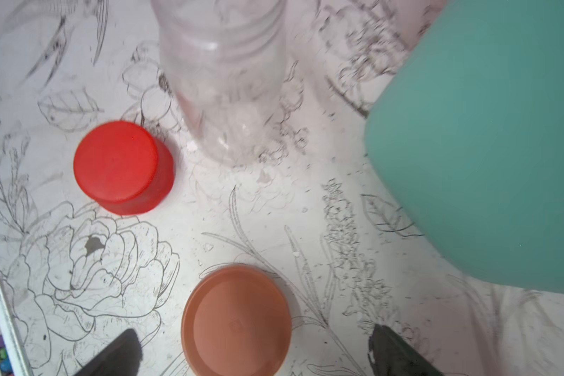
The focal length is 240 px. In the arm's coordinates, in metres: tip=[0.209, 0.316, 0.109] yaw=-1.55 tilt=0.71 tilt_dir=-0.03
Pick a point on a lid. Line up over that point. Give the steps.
Lid: pixel (237, 320)
Where the gripper would land: (251, 309)
Gap right in the picture ≈ -0.010 m
Gap up in the picture ≈ -0.007 m
Picture right, in the arm's axes = (cos(yaw), sin(yaw)) = (cos(-1.55), sin(-1.55)) = (0.021, -1.000)
Picture up, in the arm's axes = (-sin(yaw), cos(yaw)) = (1.000, 0.021)
Move = gap right × picture right + gap up × picture up = -0.010 × (0.021, -1.000) + (-0.007) × (1.000, 0.021) = (-0.007, 0.010) m
New position = tip + move = (0.209, 0.316) + (-0.007, 0.010) = (0.202, 0.326) m
Distance to move = √((-0.007)² + 0.010²) = 0.012 m
Lined up already (within 0.02 m)? 0.012 < 0.02, so yes
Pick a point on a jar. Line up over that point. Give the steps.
Jar: pixel (220, 38)
Where the gripper would land: (251, 309)
Gap right in the picture ≈ -0.018 m
Gap up in the picture ≈ 0.114 m
Picture right, in the arm's axes = (cos(yaw), sin(yaw)) = (cos(-1.55), sin(-1.55)) = (0.021, -1.000)
Picture up, in the arm's axes = (-sin(yaw), cos(yaw)) = (1.000, 0.021)
Move = gap right × picture right + gap up × picture up = -0.018 × (0.021, -1.000) + 0.114 × (1.000, 0.021) = (0.114, 0.020) m
New position = tip + move = (0.209, 0.316) + (0.114, 0.020) = (0.323, 0.336) m
Distance to move = √(0.114² + 0.020²) = 0.116 m
Lined up already (within 0.02 m)? 0.116 ≥ 0.02, so no
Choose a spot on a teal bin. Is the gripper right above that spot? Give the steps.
Teal bin: pixel (483, 129)
Where the gripper would land: (251, 309)
Gap right in the picture ≈ 0.116 m
Gap up in the picture ≈ 0.094 m
Picture right, in the arm's axes = (cos(yaw), sin(yaw)) = (cos(-1.55), sin(-1.55)) = (0.021, -1.000)
Picture up, in the arm's axes = (-sin(yaw), cos(yaw)) = (1.000, 0.021)
Move = gap right × picture right + gap up × picture up = 0.116 × (0.021, -1.000) + 0.094 × (1.000, 0.021) = (0.096, -0.114) m
New position = tip + move = (0.209, 0.316) + (0.096, -0.114) = (0.305, 0.202) m
Distance to move = √(0.096² + (-0.114)²) = 0.149 m
Lined up (within 0.02 m)? 0.149 ≥ 0.02, so no
